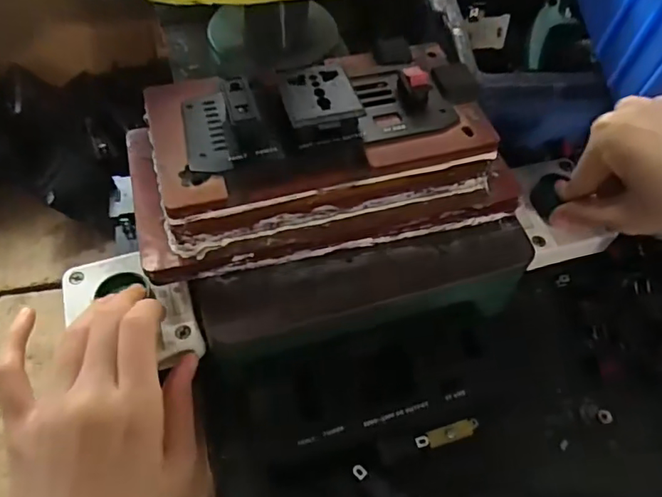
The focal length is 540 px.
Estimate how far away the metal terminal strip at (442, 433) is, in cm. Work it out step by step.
Edges: (415, 445), (478, 424)
Actual size ≈ 3.7 cm
Size in the image = sqrt((478 - 415)^2 + (445 - 424)^2) = 66 px
Distance from the camera = focal length * actual size / size in the image = 540 * 3.7 / 66 = 30.3 cm
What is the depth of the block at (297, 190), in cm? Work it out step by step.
Edges: (135, 226), (498, 133)
Actual size ≈ 21.0 cm
Size in the image = sqrt((498 - 135)^2 + (226 - 133)^2) = 375 px
Distance from the camera = focal length * actual size / size in the image = 540 * 21.0 / 375 = 30.2 cm
